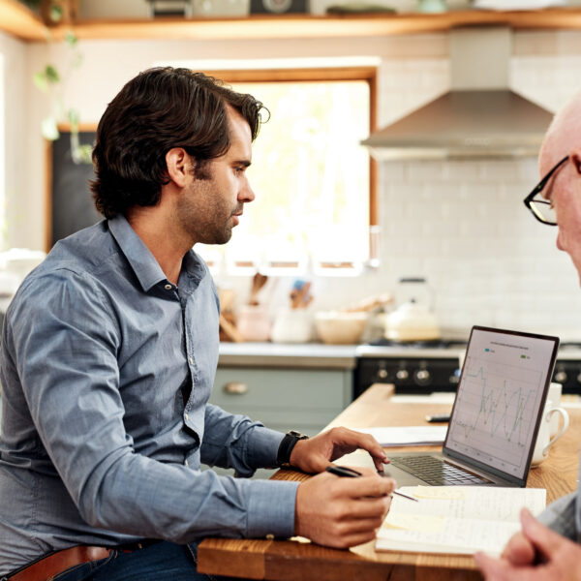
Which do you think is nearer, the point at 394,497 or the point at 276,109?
the point at 394,497

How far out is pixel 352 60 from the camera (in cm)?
452

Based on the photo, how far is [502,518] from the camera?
1378mm

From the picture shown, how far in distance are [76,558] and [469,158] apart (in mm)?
3419

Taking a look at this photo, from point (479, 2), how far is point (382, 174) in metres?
1.00

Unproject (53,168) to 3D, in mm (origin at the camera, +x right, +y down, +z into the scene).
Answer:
(-1373, -710, 4762)

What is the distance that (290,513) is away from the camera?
1.26 metres

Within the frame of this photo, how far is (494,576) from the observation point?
108 centimetres

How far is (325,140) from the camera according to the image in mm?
4664

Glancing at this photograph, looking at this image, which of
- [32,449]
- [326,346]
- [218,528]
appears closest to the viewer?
[218,528]

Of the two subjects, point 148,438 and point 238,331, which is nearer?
point 148,438

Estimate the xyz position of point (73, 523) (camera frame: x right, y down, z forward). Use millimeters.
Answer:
(-403, 432, 1523)

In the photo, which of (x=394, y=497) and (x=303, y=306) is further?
(x=303, y=306)

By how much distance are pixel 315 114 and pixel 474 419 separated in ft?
10.4

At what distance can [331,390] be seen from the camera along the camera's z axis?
3.76m

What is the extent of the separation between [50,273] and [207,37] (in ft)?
10.7

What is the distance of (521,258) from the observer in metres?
4.42

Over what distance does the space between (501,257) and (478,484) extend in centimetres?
298

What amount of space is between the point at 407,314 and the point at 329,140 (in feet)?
3.89

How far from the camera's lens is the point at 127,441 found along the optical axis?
4.45 ft

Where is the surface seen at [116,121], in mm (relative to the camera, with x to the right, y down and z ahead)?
(-365, -355, 1725)

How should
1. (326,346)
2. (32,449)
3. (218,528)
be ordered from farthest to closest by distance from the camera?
(326,346)
(32,449)
(218,528)

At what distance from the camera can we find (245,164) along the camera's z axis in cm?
183
